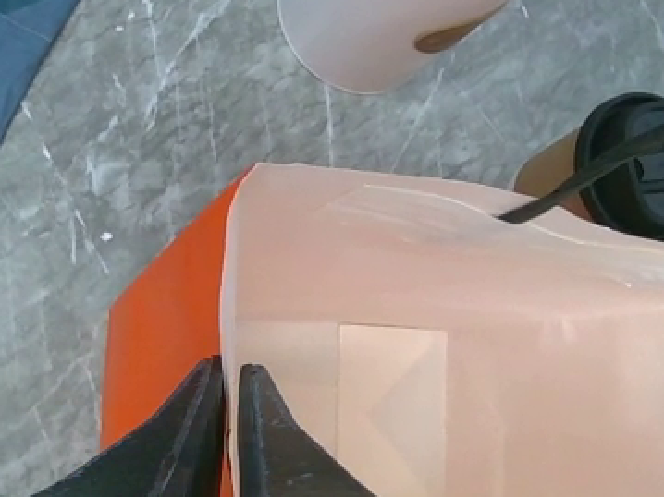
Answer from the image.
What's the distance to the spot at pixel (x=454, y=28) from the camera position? roughly 0.386 m
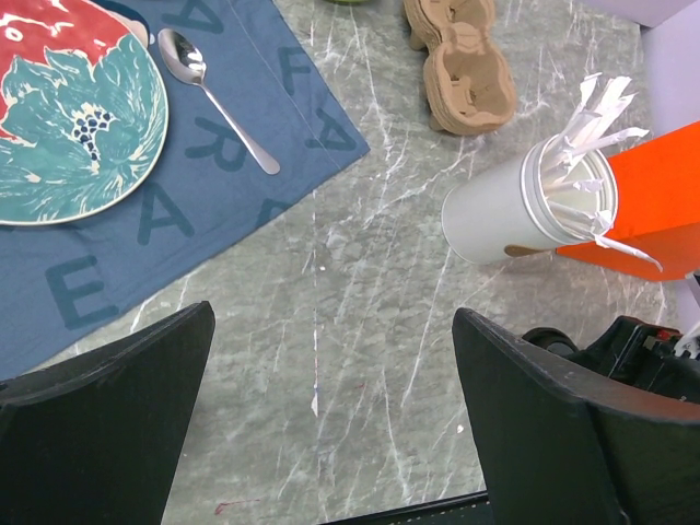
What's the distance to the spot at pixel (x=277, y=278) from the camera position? roughly 0.436 m
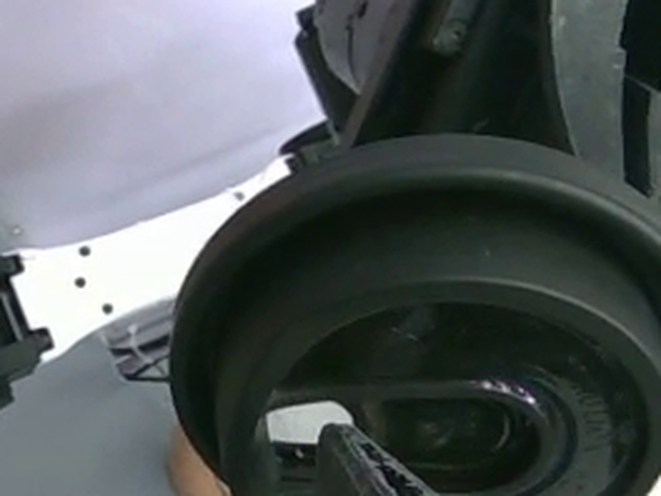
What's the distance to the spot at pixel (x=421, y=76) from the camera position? roughly 0.232 m
